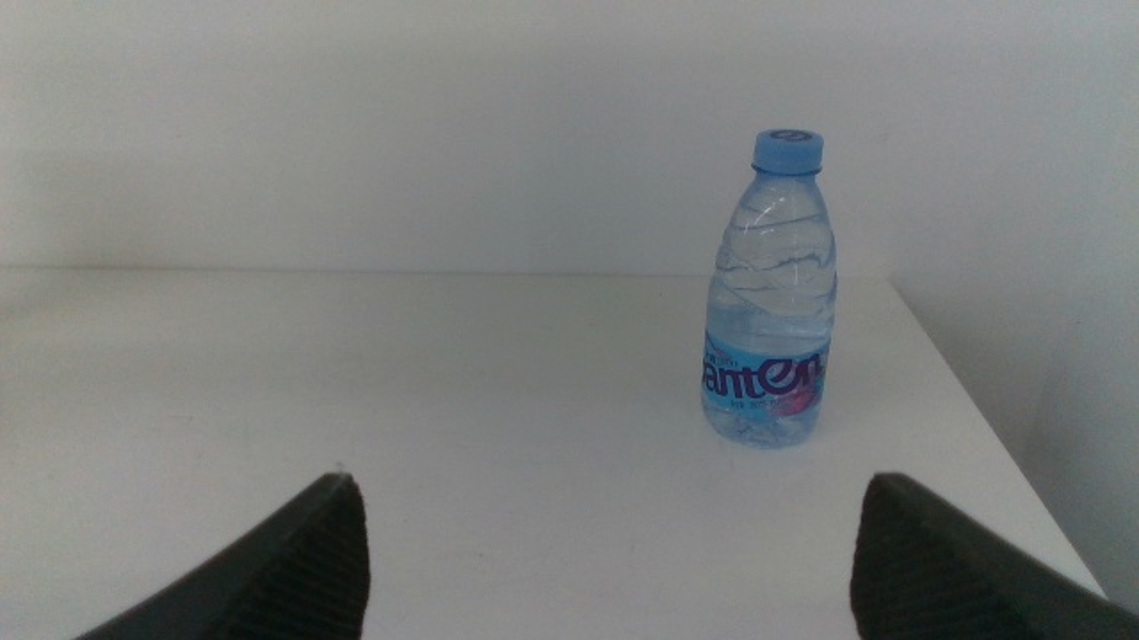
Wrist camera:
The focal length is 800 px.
For someone looking through this camera's viewfinder, is the bottle near 773,287 on their left or right?
(A) left
(B) right
(B)
If a lidar swept both from the same distance, which of the blue cap near 789,148 or the bottle near 773,287 would it hit with more beams?
(A) the bottle
(B) the blue cap
(A)
Which of the blue cap near 789,148 or the bottle near 773,287 would throw a shadow covering more area if both stood equally far from a single light?
(A) the bottle
(B) the blue cap
(A)
Scanning this image left to right, as in English, would you reach the blue cap near 789,148 after or before the centre?
(A) after
(B) before
(A)
